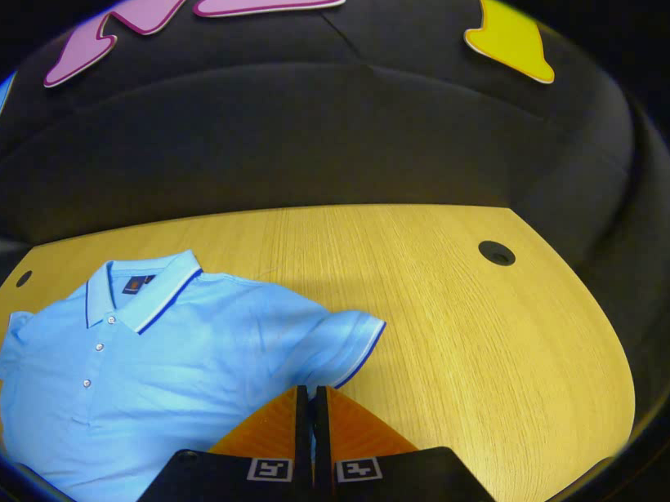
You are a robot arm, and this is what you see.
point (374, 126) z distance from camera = 28.7 centimetres
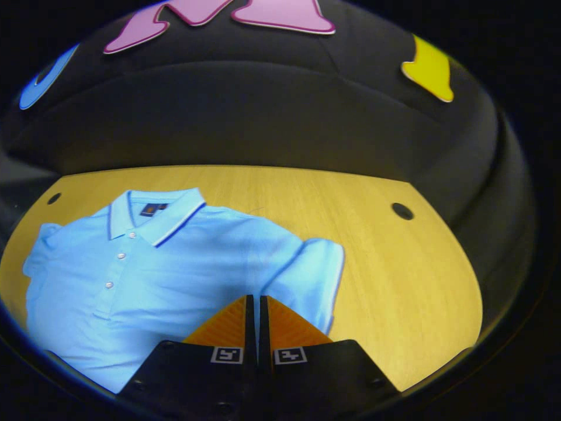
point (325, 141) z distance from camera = 34.1 centimetres
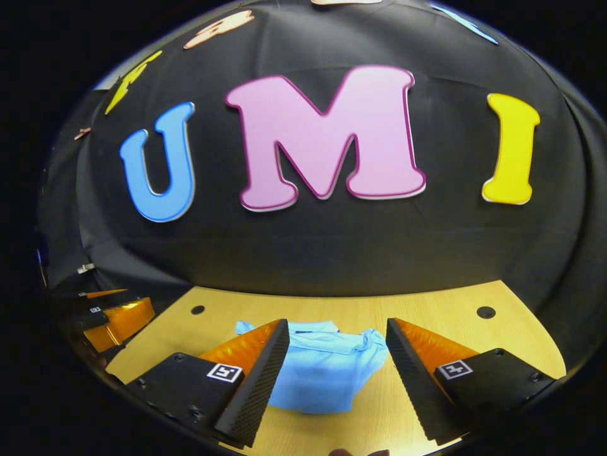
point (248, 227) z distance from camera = 42.3 centimetres
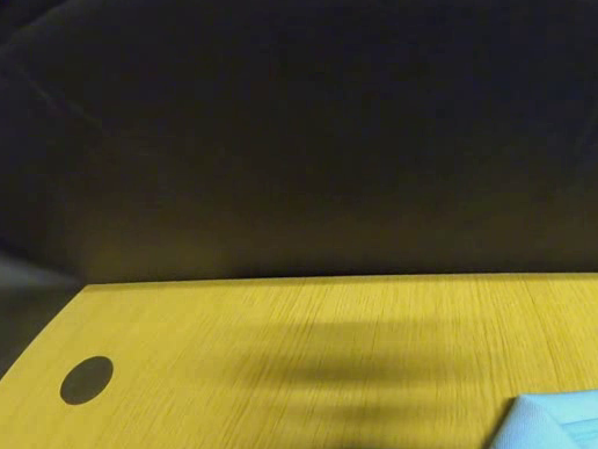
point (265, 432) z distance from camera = 16.4 centimetres
